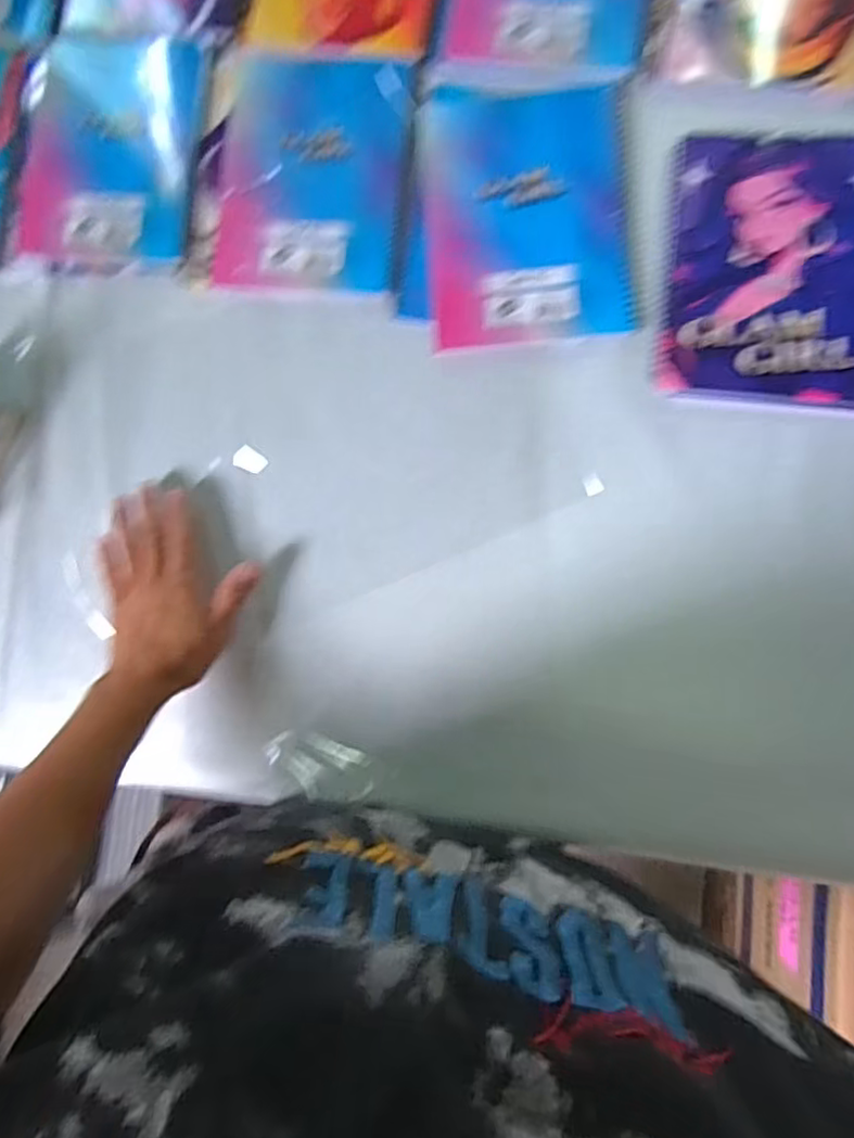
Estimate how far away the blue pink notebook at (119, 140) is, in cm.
54.8
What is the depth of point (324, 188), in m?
0.523
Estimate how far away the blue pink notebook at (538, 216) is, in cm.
49.9
